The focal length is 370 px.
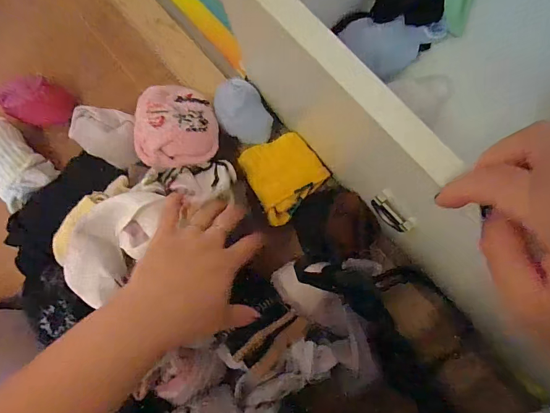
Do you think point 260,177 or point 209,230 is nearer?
point 209,230

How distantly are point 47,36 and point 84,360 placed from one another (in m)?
0.417

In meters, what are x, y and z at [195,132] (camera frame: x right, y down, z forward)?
(-0.075, -0.070, 0.352)

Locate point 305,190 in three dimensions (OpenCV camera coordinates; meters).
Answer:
(0.031, -0.016, 0.378)

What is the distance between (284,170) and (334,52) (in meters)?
0.181

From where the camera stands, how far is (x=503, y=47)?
46.5 cm

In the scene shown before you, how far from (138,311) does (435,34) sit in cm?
36.7

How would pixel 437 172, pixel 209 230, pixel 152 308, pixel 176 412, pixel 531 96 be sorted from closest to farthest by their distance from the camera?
pixel 437 172, pixel 152 308, pixel 209 230, pixel 176 412, pixel 531 96

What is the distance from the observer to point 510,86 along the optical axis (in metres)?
0.481

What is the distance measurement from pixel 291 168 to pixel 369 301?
0.151 m

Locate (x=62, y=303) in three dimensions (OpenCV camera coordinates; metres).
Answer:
(-0.205, 0.093, 0.359)

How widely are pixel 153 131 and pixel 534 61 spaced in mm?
462

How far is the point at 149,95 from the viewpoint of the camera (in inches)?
14.91

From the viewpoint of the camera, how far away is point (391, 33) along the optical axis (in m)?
0.346

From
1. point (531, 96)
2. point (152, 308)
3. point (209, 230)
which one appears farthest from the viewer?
point (531, 96)

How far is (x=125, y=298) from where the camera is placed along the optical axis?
0.251m

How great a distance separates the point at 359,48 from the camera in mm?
360

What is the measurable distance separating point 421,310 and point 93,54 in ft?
1.518

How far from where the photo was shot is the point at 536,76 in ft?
1.531

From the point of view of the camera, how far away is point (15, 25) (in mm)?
464

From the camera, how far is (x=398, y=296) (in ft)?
1.142
